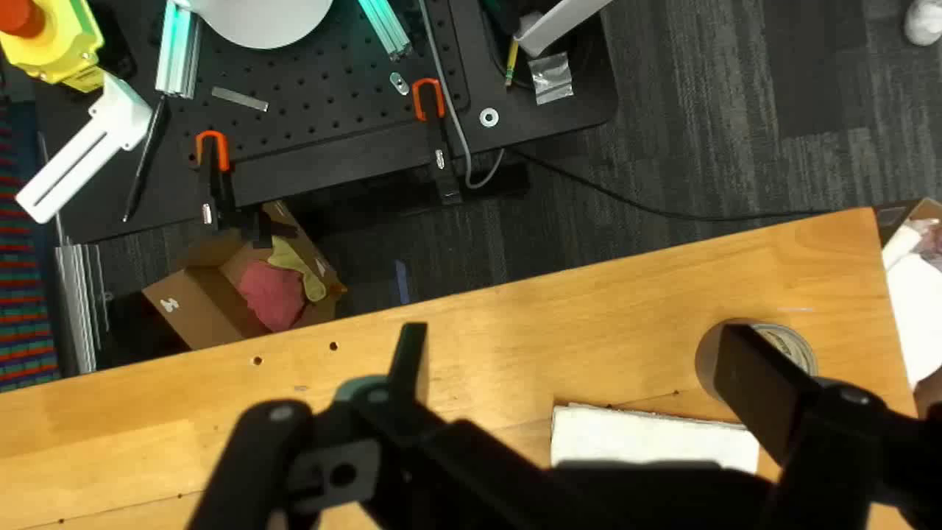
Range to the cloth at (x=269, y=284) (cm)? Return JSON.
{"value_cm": 109.0}
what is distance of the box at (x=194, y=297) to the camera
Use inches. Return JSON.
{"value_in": 38.8}
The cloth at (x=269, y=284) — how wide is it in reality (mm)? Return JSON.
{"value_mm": 136}
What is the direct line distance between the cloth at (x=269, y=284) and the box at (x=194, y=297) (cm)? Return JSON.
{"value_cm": 14.4}
